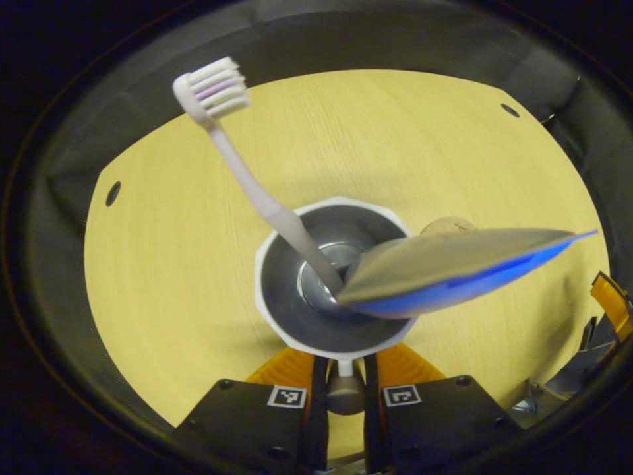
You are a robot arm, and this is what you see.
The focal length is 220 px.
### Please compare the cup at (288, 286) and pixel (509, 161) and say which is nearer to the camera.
The cup at (288, 286).

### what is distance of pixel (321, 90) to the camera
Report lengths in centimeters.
Around 25.4 centimeters.

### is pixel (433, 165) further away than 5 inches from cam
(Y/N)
Y.

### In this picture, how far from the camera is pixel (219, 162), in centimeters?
Around 23.4 centimeters.

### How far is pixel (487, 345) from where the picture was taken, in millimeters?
Around 144 millimeters.

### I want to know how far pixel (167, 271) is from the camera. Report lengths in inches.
Around 8.1 inches.

